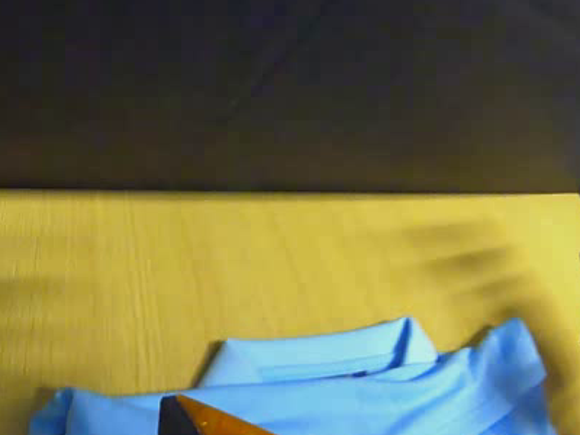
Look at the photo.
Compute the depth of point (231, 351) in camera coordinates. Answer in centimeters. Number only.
25.6
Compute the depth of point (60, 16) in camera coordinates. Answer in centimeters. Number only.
16.6
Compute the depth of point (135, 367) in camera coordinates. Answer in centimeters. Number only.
23.6
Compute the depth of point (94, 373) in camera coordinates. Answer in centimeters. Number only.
22.4
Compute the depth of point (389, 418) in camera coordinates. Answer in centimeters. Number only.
25.9
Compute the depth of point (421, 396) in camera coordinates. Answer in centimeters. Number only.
27.5
